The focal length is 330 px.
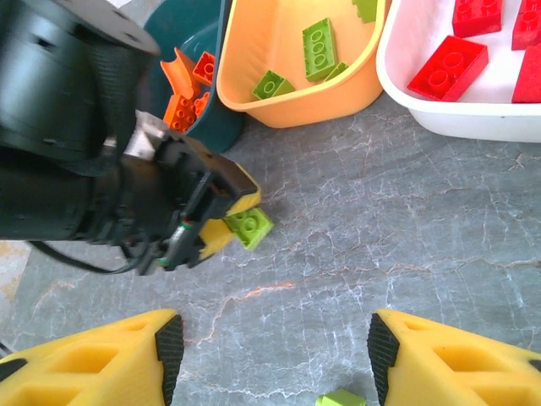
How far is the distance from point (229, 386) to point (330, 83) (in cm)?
27.0

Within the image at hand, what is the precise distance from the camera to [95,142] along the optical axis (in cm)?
14.9

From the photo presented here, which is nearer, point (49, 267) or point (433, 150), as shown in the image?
point (433, 150)

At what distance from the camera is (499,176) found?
224 millimetres

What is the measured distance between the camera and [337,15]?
1.136 feet

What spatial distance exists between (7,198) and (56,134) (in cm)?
3.9

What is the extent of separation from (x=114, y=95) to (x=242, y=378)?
254 mm

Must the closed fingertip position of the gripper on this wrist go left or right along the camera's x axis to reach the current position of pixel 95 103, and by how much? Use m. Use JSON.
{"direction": "left", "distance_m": 0.075}

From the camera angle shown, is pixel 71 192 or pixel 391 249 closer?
pixel 71 192

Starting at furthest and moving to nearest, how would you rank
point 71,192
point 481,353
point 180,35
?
point 180,35
point 71,192
point 481,353

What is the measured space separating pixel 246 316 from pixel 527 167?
0.815ft

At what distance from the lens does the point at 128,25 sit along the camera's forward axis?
0.142 m

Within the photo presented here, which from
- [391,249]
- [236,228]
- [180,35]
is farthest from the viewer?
[180,35]

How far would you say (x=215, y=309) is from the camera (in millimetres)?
327

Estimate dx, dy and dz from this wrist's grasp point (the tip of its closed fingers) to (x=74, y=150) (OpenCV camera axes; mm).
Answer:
(-87, -57, 50)

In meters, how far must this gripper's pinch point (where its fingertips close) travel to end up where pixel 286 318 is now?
0.199

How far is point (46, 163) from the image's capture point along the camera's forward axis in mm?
156

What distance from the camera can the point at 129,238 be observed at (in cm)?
20.4

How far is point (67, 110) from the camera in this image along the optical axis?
0.132 m

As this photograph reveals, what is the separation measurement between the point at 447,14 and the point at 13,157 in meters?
0.322

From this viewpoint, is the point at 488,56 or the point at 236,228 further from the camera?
the point at 236,228

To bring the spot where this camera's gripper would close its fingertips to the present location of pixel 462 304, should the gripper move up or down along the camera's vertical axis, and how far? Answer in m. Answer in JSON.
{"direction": "down", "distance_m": 0.033}

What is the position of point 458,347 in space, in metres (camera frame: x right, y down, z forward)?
(0.039, 0.031, 0.069)

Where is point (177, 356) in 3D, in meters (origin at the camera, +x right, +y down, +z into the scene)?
(-0.026, 0.042, 0.089)

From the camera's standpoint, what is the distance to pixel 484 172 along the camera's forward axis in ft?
0.753

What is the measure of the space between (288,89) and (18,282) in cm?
61.0

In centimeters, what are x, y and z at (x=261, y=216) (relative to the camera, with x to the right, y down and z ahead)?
(-1.1, 1.5, 28.8)
